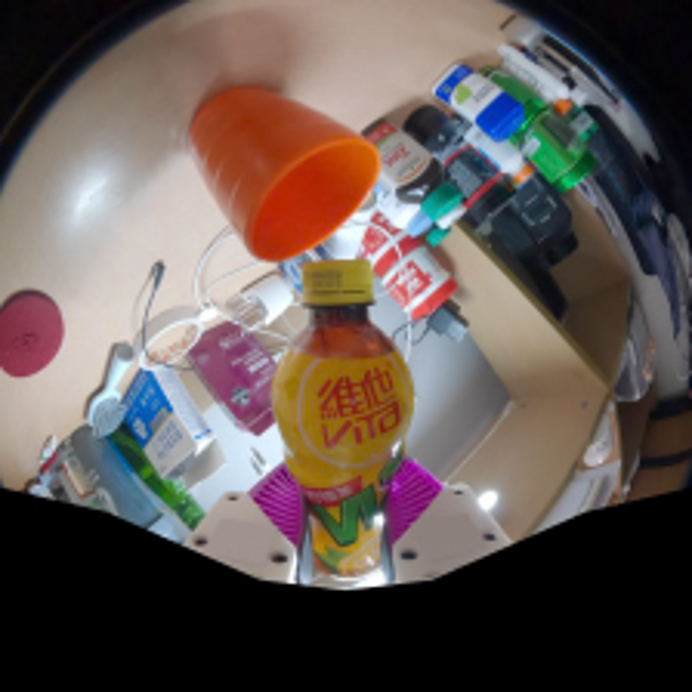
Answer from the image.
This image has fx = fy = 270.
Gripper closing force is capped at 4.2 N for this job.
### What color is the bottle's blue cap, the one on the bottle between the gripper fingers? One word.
Yellow

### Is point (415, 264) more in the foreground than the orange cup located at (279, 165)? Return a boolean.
False

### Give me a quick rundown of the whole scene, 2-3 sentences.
A fisheye view shows a drink bottle held between magenta gripper fingers, with a cluttered light-wood surface behind it. An orange cup-shaped container lies on its side, and there are boxes, cables and a flat dark red disc around. More bottles and dark items are packed together on the right.

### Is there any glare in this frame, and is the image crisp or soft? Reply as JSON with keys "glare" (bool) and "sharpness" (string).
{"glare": true, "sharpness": "soft"}

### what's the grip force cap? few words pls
4.2 N max

